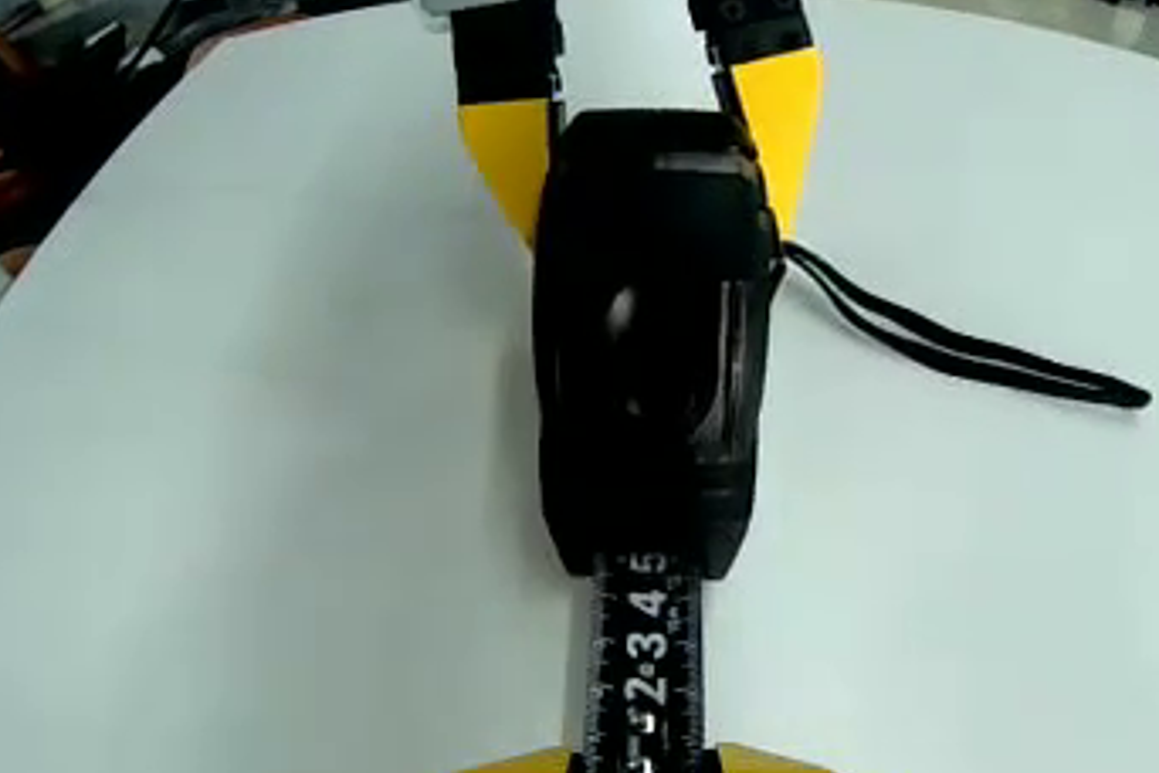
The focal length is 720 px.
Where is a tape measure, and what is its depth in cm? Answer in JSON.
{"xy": [645, 737], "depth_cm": 12.2}
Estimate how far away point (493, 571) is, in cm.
16.9
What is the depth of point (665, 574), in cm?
14.4
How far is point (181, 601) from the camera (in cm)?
15.8
